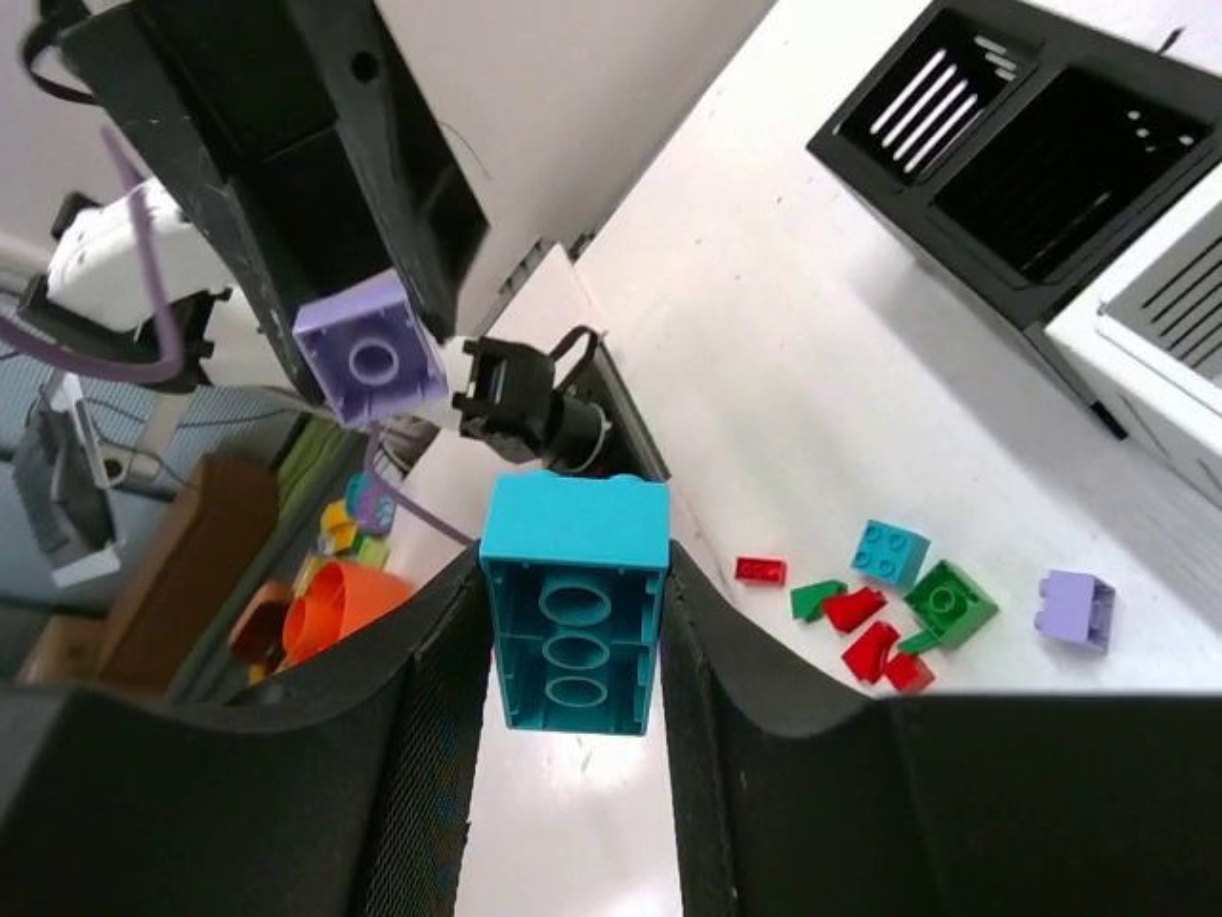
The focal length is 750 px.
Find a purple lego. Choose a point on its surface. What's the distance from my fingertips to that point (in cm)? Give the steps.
Where the fingertips would meet: at (579, 553), depth ≈ 14.9 cm
Purple lego: at (1075, 616), depth ≈ 33.6 cm
Ahead = object depth − fingertip depth = 33.6 − 14.9 = 18.7 cm
Right of the fingertips ≈ 21.7 cm
Down from the fingertips ≈ 5.0 cm
Straight-line distance = √(ahead² + right² + down²) = √(18.7² + 21.7² + 5.0²) = 29.1 cm
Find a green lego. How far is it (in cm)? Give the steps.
Pixel: (948, 602)
Edges: (903, 651), (973, 581)
Size in pixels = √((973 − 903)² + (651 − 581)²) = 99 px
Physical size ≈ 5.5 cm
Depth = focal length × physical size ÷ size in pixels = 750 × 5.5 ÷ 99 = 41.7 cm
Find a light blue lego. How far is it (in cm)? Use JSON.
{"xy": [575, 549], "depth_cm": 12.5}
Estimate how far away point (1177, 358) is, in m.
0.310
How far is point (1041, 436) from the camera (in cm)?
40.3
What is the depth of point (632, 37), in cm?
77.3
